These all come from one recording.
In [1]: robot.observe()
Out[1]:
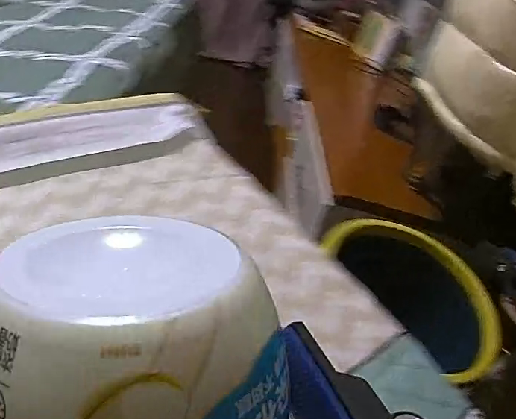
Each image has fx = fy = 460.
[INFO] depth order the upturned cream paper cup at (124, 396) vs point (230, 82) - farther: Point (230, 82).
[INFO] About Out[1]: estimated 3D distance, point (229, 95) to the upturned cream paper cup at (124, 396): 2.67 m.
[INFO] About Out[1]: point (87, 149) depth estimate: 0.42 m.
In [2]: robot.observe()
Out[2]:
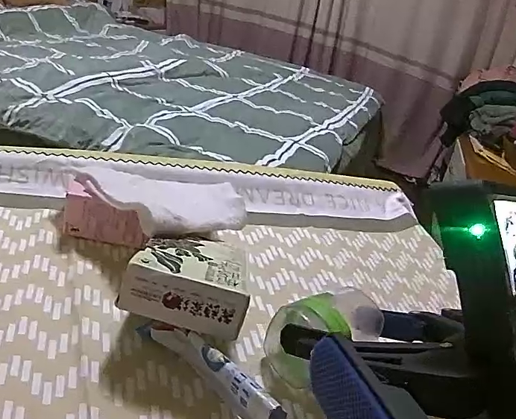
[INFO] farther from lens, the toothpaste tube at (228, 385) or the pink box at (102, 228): The pink box.
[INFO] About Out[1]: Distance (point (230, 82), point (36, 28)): 1.71 m.
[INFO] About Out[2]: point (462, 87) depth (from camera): 2.47 m.
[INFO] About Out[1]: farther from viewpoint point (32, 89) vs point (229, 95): Point (229, 95).
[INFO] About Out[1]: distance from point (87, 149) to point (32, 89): 0.55 m.
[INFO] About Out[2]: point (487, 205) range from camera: 0.18 m.
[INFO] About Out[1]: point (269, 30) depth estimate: 2.69 m.
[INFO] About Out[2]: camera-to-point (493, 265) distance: 0.18 m.
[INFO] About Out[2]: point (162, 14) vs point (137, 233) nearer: Point (137, 233).
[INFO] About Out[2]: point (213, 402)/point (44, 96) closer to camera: Point (213, 402).
